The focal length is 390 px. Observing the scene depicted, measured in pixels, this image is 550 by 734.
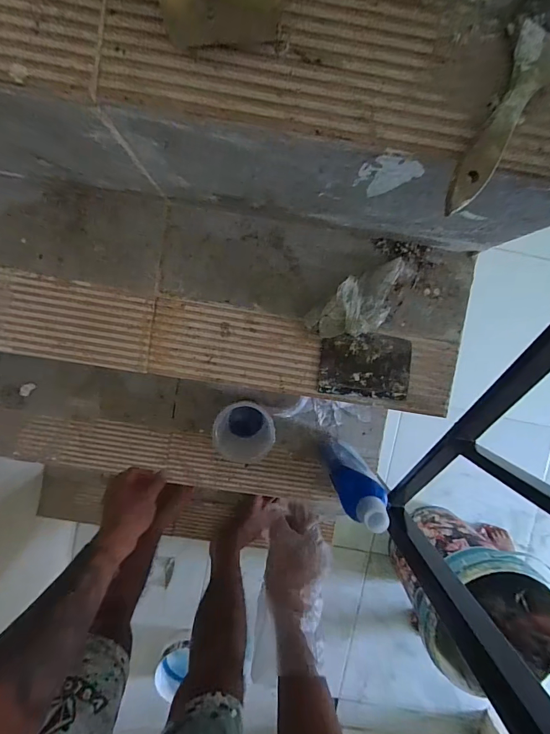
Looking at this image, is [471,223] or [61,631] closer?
[61,631]

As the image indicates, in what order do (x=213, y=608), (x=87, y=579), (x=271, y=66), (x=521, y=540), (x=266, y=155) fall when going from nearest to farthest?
1. (x=271, y=66)
2. (x=266, y=155)
3. (x=87, y=579)
4. (x=213, y=608)
5. (x=521, y=540)

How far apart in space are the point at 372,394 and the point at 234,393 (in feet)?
0.981

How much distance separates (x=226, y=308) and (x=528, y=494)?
376 mm

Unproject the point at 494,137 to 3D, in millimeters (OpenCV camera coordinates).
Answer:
(151, -158, 265)

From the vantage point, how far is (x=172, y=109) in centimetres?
26.8

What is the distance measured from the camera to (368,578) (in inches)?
47.72

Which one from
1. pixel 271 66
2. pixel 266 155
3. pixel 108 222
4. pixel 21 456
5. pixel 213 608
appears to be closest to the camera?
pixel 271 66

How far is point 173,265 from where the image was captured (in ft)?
1.591

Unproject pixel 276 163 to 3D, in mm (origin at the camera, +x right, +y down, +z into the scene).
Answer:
(2, -171, 322)

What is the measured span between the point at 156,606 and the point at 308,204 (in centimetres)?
126.5

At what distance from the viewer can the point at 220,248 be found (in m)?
0.490

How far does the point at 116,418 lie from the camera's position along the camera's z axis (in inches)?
27.98

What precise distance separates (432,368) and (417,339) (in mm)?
44

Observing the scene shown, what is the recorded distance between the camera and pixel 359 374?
0.502 metres

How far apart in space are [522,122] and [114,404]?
687 mm

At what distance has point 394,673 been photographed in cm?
121.3

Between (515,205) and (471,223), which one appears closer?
(515,205)

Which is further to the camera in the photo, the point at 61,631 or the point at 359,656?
the point at 359,656

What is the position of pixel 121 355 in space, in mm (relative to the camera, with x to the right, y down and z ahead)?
(-196, -15, 492)

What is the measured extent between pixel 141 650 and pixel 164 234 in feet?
4.070

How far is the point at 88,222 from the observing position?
0.477 meters

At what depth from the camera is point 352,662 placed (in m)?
1.256
